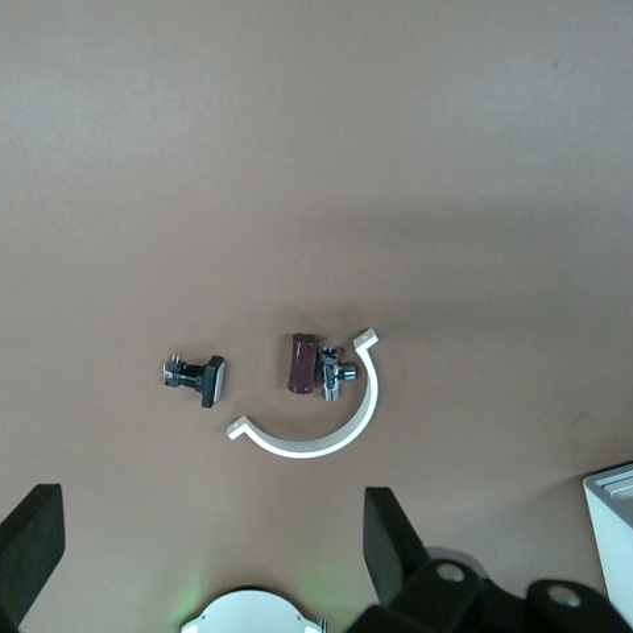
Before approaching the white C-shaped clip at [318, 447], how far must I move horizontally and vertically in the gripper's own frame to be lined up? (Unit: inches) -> Move 3.7 in right and 4.7 in down.
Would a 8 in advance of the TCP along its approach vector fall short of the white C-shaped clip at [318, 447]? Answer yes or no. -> yes
